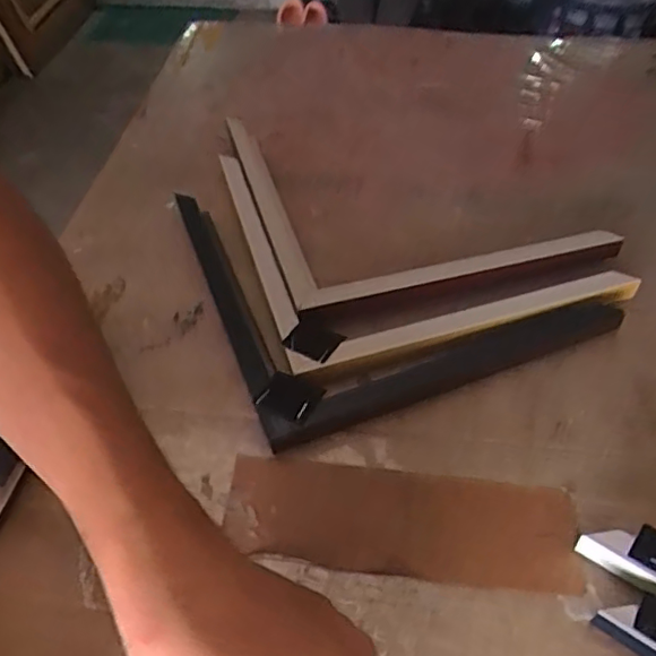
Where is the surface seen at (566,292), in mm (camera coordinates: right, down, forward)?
(133, -20, 355)

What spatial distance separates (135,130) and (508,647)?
456mm

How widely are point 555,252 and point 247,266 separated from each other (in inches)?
7.30

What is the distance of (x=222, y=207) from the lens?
0.430 meters

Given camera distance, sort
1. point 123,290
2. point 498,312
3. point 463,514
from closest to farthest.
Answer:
1. point 463,514
2. point 498,312
3. point 123,290

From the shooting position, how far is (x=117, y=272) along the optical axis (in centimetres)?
41.2

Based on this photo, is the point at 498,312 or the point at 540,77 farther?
the point at 540,77

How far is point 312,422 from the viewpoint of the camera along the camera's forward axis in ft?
1.044

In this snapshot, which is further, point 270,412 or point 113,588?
point 270,412

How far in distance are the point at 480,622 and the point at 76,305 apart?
0.724ft

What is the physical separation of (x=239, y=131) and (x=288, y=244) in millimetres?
134

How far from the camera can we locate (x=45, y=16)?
7.888ft

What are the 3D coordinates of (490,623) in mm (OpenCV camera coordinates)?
(68, 124, 267)

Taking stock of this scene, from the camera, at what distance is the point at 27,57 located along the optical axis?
7.363 feet

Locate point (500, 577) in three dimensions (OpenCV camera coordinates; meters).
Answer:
(0.076, 0.110, 0.281)

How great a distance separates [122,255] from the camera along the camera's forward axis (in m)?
0.419

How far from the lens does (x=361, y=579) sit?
27.9cm

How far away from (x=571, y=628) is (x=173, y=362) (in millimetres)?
236

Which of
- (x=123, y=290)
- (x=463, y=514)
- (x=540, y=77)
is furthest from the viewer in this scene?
(x=540, y=77)

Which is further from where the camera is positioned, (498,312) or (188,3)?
(188,3)

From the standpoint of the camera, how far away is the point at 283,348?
0.338m

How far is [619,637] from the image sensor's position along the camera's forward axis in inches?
9.81

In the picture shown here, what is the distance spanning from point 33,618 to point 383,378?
197 mm
